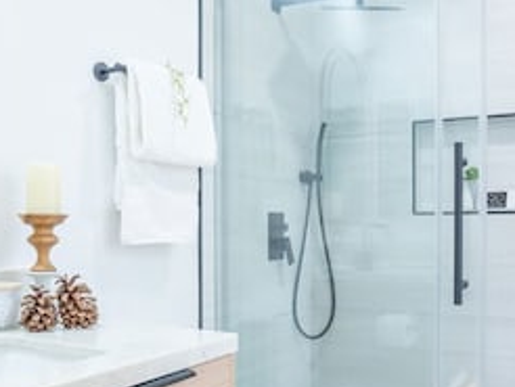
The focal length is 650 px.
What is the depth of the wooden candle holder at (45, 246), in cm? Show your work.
Edge pixels: (43, 212), (43, 272)
True span ≈ 13.4 cm
Span in the image = 272 − 212 = 60 px
Distance from the camera = focal length × true span ÷ span in the image = 650 × 13.4 ÷ 60 = 145.2 cm
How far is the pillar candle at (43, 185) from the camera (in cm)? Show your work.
Edge pixels: (43, 164), (42, 214)
True span ≈ 10.9 cm
Span in the image = √((43 − 42)² + (214 − 164)²) = 50 px
Distance from the camera = focal length × true span ÷ span in the image = 650 × 10.9 ÷ 50 = 141.7 cm
